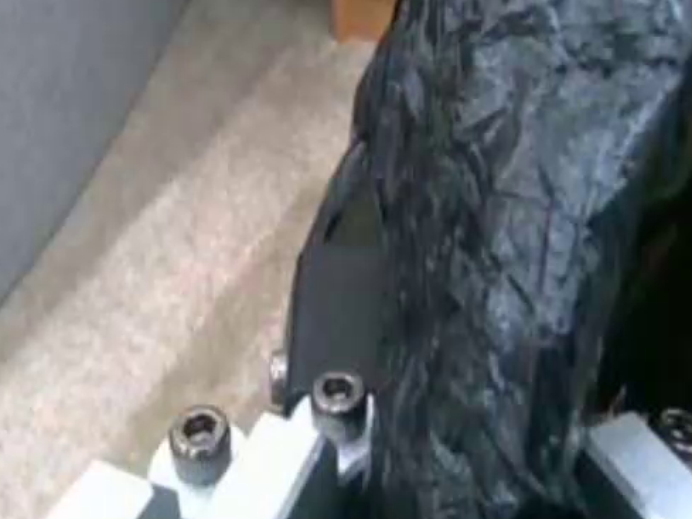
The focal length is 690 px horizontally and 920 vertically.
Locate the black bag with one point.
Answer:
(556, 71)

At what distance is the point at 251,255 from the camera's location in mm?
551

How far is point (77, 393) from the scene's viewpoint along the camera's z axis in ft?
1.554

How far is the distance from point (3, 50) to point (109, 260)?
144mm

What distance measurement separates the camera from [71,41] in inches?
22.43

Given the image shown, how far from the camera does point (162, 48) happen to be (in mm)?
757

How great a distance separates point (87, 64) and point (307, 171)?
207mm

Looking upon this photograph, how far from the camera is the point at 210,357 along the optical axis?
0.487 m

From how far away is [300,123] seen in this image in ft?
2.175

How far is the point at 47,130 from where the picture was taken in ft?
1.807

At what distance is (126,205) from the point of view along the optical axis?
0.598m

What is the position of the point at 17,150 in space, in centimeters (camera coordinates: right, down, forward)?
(-25.1, -6.3, 52.1)

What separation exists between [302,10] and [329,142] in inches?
8.70

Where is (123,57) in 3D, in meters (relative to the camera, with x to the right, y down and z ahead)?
(-0.217, -0.149, 0.666)

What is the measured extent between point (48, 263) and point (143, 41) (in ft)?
0.761
